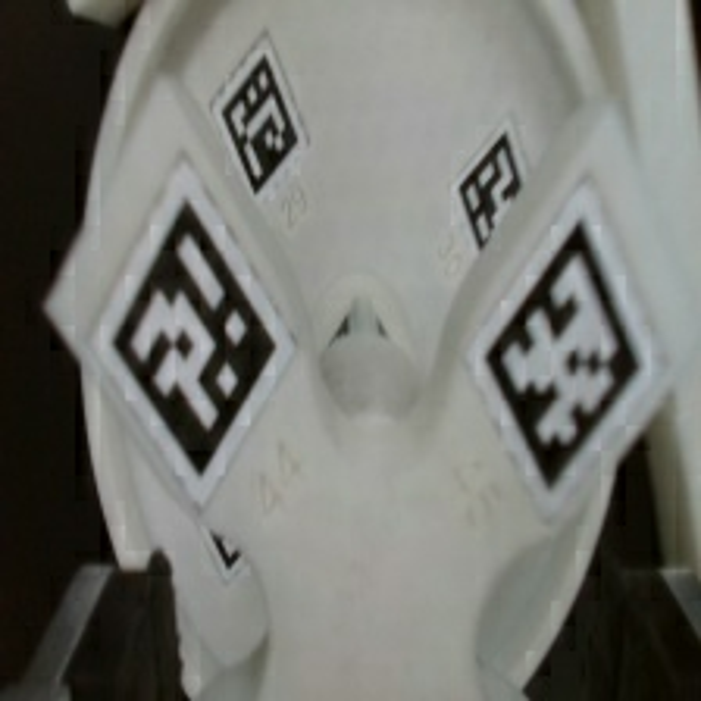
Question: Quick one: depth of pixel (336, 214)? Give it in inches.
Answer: 7.3

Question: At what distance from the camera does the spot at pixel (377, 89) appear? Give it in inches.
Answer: 7.0

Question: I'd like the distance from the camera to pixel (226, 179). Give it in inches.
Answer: 3.3

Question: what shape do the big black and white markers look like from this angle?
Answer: diamond shaped

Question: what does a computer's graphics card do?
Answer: it handles the work of drawing images and video for the screen.

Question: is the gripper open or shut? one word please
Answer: open

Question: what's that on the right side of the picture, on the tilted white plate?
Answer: it's a black and white square marker that looks like a fiducial tag.

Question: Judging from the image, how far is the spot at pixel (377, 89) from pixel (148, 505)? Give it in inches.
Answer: 5.1

